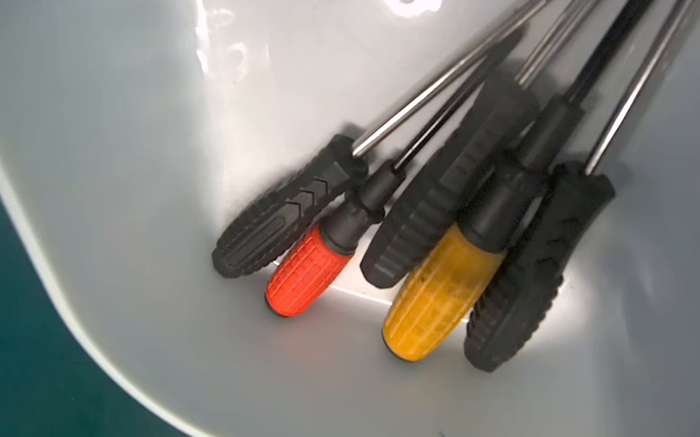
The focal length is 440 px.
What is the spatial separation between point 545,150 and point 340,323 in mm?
92

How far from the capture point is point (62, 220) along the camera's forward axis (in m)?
0.120

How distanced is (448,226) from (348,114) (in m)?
0.048

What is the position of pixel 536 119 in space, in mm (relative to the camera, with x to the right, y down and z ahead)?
(51, -25, 120)

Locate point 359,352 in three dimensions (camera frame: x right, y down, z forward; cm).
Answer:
(0.4, 4.6, 16.0)

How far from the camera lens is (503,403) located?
0.141 m

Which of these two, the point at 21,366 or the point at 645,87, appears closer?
the point at 645,87

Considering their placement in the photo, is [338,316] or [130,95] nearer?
[130,95]

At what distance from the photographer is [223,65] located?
0.149m

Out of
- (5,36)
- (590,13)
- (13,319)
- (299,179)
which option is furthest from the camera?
(13,319)

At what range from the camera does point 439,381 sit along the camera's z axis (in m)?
0.152

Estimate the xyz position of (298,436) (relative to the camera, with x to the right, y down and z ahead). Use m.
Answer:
(-0.016, 0.063, 0.132)

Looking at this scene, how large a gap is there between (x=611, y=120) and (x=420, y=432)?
10.2cm

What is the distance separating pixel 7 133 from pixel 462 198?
0.382 ft

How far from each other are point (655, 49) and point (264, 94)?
11.3cm

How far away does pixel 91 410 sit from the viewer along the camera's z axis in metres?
0.262

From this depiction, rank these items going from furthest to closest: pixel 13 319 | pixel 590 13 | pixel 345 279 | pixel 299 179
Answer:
pixel 13 319
pixel 345 279
pixel 299 179
pixel 590 13

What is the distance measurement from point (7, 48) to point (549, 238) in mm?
142

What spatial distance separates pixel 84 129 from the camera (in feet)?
0.404

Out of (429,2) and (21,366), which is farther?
(21,366)

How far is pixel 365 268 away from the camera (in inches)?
5.93

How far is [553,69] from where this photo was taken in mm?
123

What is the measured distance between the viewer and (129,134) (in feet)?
0.449
